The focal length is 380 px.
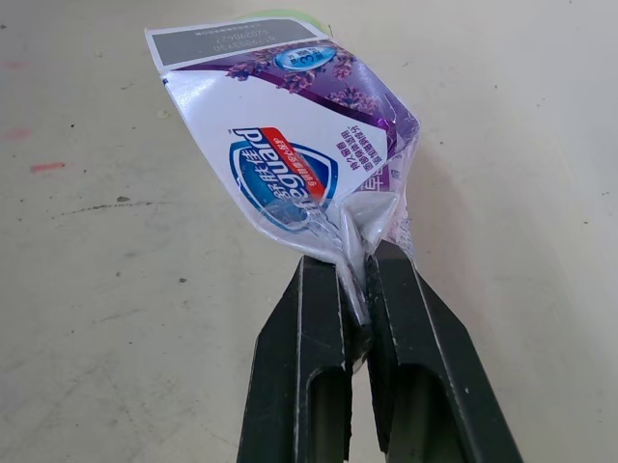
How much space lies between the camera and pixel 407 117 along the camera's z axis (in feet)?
0.407

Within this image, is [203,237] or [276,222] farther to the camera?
[203,237]

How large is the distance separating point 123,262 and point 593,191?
0.712ft

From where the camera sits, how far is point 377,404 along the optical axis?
6.8 cm

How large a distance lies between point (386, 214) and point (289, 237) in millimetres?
26

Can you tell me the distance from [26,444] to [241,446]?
0.100m

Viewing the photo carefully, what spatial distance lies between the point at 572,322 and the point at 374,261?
4.80 inches

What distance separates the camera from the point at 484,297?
15.0cm

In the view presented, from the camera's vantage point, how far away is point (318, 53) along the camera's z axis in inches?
5.15

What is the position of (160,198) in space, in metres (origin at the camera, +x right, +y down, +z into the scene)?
(-0.060, -0.013, 0.147)

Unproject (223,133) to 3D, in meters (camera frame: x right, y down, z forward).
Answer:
(-0.026, -0.028, 0.110)

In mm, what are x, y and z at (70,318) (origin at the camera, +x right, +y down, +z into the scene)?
(-81, 30, 125)

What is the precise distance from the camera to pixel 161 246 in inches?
5.49

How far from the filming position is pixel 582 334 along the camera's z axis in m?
0.151

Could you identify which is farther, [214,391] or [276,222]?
[214,391]

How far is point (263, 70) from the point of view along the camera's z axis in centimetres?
12.2

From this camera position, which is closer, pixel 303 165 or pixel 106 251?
pixel 303 165

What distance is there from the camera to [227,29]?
13.4 cm

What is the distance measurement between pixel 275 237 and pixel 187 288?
0.059 metres

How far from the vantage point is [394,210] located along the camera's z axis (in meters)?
0.097
